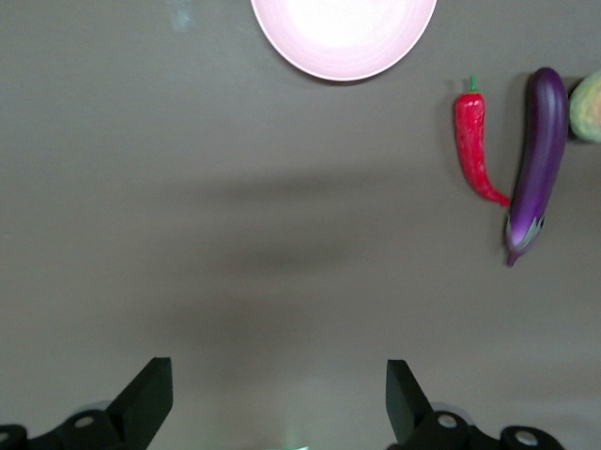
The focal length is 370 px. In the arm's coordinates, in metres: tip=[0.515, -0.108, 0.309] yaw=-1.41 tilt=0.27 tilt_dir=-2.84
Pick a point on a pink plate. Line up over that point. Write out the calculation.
Pink plate: at (345, 36)
Where the gripper would land: (284, 192)
Gap right in the picture: about 0.073 m
Gap up in the picture: about 0.175 m
Picture right, in the arm's axes = (cos(yaw), sin(yaw)) = (cos(-1.41), sin(-1.41)) = (0.160, -0.987)
Picture up, in the arm's axes = (-sin(yaw), cos(yaw)) = (0.987, 0.160)
Move = gap right * picture right + gap up * picture up = 0.073 * (0.160, -0.987) + 0.175 * (0.987, 0.160) = (0.184, -0.044) m
Goal = tip + move = (0.515, -0.108) + (0.184, -0.044) = (0.699, -0.152) m
Length of the move = sqrt(0.184^2 + (-0.044)^2) = 0.189 m
Already lined up (within 0.02 m)? 0.189 >= 0.02, so no
